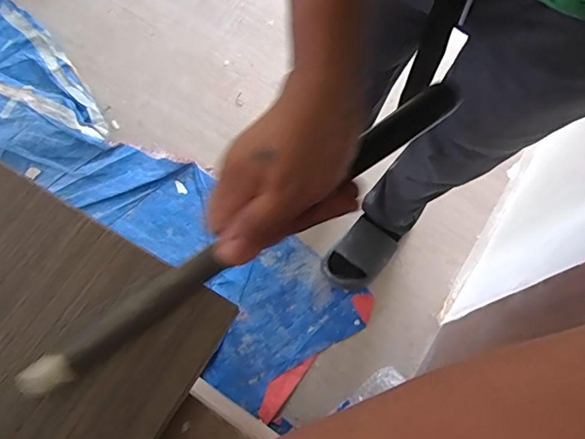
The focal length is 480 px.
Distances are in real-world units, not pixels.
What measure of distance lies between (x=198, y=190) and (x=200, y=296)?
2.834 feet

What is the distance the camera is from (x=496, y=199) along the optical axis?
1.19 metres

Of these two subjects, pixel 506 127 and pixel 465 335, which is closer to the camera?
pixel 506 127

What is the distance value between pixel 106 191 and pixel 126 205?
63 mm

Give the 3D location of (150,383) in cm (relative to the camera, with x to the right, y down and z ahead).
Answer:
(-7.9, 9.1, 26.4)

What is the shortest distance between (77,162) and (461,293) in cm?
94.7

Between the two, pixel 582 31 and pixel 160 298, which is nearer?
pixel 160 298

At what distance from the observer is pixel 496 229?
1094 millimetres

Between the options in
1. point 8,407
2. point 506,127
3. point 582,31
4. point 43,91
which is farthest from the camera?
point 43,91

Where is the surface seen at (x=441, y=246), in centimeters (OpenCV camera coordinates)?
(34.0, 6.2, 108.7)

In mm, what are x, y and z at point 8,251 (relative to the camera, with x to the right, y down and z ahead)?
(-172, 19, 286)

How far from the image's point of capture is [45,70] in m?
1.24

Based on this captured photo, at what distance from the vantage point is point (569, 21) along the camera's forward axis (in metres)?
0.43

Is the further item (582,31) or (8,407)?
(582,31)

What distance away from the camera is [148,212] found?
3.660 ft

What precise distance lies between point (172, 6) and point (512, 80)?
1087mm

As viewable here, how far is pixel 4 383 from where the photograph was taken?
0.856 ft

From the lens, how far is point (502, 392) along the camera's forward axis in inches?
4.74

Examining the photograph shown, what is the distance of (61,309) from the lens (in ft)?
0.91

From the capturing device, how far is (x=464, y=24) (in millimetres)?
495

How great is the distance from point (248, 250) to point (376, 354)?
82.0 centimetres

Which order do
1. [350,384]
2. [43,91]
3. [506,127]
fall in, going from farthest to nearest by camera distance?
[43,91] > [350,384] > [506,127]

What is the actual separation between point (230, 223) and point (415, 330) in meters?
0.85
